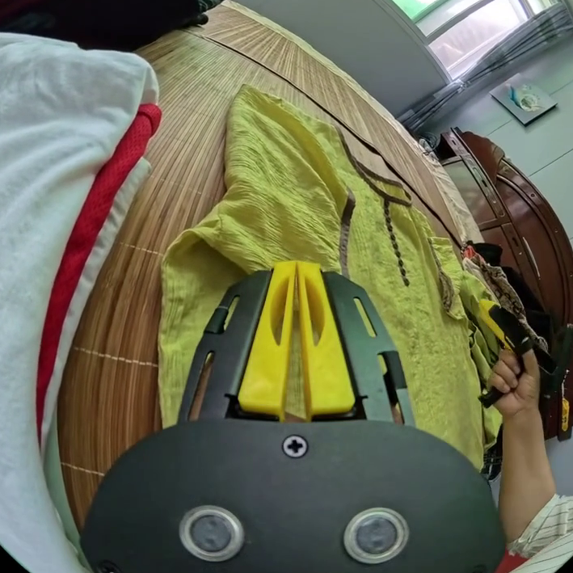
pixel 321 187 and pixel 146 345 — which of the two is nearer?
pixel 146 345

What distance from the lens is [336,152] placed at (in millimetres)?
425

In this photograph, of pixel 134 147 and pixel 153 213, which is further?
pixel 153 213

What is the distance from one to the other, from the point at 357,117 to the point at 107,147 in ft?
3.001

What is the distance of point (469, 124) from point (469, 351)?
9.305 feet

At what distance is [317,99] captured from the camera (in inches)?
20.85

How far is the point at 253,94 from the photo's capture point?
0.296 m

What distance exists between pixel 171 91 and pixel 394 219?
1.710 ft

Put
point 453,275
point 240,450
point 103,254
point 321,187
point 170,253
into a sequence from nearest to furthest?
point 240,450, point 103,254, point 170,253, point 321,187, point 453,275

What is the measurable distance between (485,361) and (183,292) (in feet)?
2.980

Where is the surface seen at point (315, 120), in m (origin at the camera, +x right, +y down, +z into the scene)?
(0.061, -0.355, 0.406)

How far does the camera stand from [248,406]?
0.064 m

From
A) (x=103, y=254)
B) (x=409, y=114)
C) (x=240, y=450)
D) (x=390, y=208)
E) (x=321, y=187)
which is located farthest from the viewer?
(x=409, y=114)

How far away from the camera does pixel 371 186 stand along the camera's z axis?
1.545 ft

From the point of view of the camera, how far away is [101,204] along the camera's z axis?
0.364 ft

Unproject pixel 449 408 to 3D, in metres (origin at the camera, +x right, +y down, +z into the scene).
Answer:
(0.354, 0.276, 0.385)

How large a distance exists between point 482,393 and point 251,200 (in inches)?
35.81

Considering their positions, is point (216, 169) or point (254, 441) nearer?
point (254, 441)

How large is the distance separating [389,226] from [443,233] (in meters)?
0.626

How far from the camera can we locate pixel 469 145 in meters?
1.608

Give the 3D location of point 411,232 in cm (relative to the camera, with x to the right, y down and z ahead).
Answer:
(31.9, -13.4, 51.6)

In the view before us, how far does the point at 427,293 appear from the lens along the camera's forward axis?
18.86 inches

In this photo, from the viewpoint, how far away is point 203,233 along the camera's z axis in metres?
0.177
